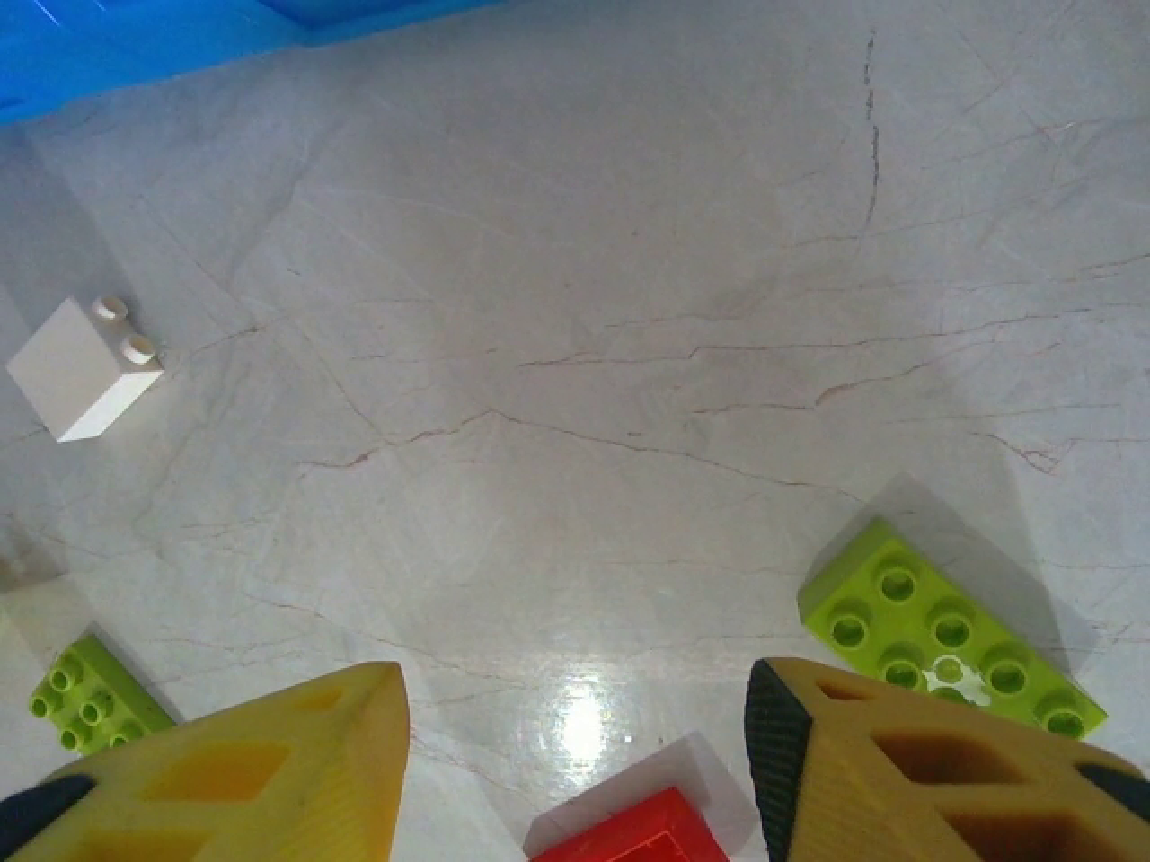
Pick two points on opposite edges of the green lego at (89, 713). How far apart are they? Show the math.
Physical size: about 3.5 cm
Edges: (60, 742), (129, 677)
Size in the image = sqrt((129 - 60)^2 + (742 - 677)^2) = 95 px
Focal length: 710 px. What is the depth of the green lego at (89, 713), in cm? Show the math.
Depth = focal length * physical size / size in the image = 710 * 3.5 / 95 = 26.2 cm
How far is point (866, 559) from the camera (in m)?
0.17
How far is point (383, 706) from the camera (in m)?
0.08
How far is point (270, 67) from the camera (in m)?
0.21
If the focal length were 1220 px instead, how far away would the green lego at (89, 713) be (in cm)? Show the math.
Depth = focal length * physical size / size in the image = 1220 * 3.5 / 95 = 44.9 cm
